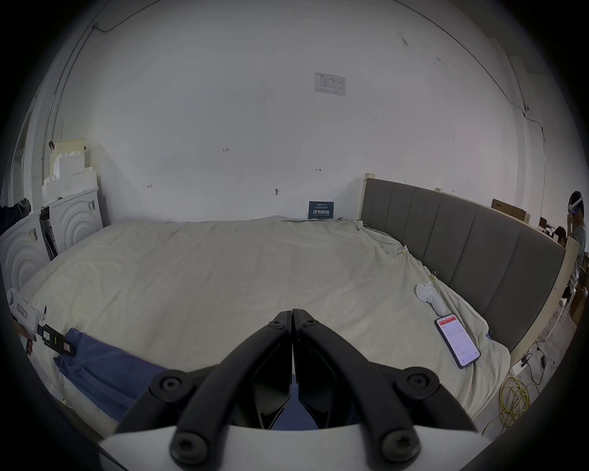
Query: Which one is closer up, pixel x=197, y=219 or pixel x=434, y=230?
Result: Pixel x=434, y=230.
